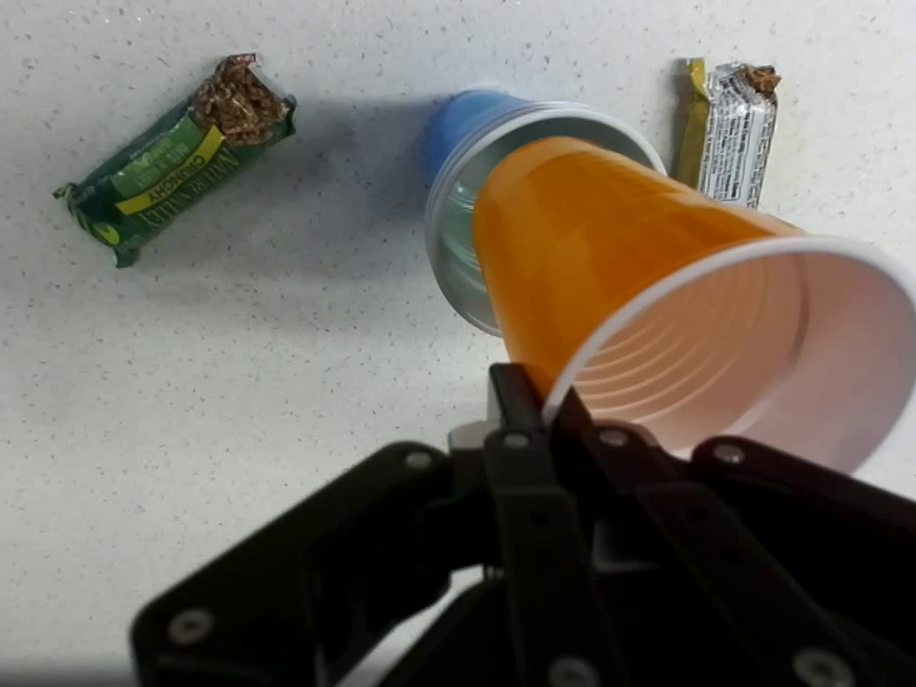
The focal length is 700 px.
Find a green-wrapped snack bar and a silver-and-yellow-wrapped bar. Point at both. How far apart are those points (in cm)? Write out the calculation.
Green-wrapped snack bar: pixel (165, 186), depth ≈ 34.4 cm
Silver-and-yellow-wrapped bar: pixel (728, 135), depth ≈ 35.6 cm
Difference across the image ≈ 28.4 cm
Depth difference = 35.6 − 34.4 = 1.2 cm
Distance = √(difference across the image² + depth difference²) = √(28.4² + 1.2²) = 28.4 cm
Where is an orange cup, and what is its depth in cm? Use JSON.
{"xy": [575, 229], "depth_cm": 17.2}
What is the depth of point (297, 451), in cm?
46.8
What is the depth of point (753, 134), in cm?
35.7
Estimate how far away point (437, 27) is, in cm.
34.2
